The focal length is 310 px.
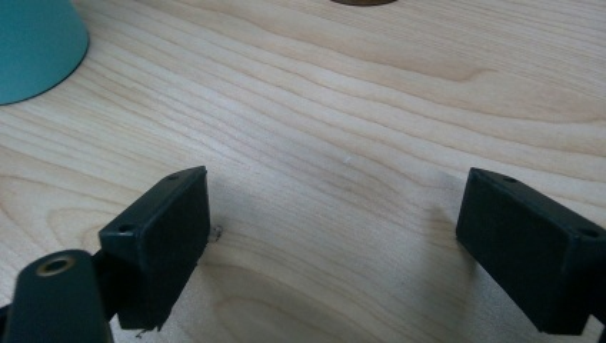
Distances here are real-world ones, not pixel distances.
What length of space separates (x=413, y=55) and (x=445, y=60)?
0.045ft

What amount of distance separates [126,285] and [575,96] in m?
0.169

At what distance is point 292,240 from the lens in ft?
0.329

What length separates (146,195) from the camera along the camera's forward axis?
71 millimetres

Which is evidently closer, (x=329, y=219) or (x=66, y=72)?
(x=329, y=219)

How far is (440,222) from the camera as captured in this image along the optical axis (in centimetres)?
10.2

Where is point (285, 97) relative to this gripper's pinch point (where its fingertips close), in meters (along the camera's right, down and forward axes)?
(-0.016, -0.037, 0.015)

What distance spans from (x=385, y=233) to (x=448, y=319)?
0.030 metres

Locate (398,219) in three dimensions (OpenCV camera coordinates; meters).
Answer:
(0.032, 0.016, 0.103)

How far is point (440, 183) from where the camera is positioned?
109 mm

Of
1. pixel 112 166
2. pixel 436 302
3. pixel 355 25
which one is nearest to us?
pixel 436 302

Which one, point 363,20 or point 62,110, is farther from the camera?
point 363,20

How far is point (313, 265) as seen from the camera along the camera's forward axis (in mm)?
96

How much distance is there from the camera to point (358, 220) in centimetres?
10.3

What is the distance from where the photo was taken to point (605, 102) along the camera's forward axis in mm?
125

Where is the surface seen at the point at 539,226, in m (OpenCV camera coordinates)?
(0.048, 0.011, 0.063)

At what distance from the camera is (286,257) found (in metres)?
0.098

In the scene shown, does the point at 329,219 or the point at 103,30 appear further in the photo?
the point at 103,30

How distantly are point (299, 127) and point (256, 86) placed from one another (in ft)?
0.092

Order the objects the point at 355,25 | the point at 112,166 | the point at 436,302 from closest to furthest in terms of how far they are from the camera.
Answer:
1. the point at 436,302
2. the point at 112,166
3. the point at 355,25

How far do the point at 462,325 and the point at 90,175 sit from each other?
0.432 ft

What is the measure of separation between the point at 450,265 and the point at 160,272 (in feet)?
0.270

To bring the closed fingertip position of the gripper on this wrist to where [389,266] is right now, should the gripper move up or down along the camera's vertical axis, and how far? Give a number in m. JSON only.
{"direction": "down", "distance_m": 0.023}

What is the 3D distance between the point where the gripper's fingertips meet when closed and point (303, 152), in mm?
16

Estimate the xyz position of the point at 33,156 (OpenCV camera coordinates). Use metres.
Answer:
(-0.101, -0.005, 0.115)

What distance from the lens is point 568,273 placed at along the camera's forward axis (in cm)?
5.8

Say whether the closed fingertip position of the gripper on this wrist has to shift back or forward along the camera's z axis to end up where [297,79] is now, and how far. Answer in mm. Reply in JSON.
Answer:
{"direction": "forward", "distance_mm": 20}
